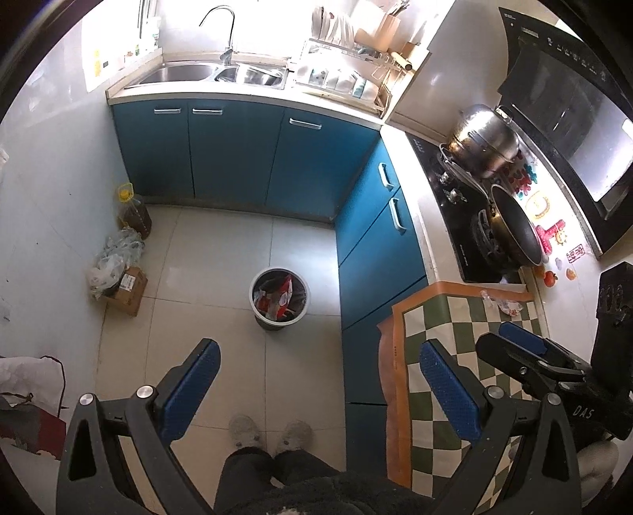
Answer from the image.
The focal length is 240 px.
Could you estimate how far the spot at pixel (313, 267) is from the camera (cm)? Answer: 129.0 centimetres
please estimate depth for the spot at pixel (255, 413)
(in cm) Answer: 87.3 centimetres
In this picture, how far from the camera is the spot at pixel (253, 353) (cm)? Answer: 99.4 centimetres
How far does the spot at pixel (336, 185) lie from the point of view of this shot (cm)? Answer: 117.2 centimetres
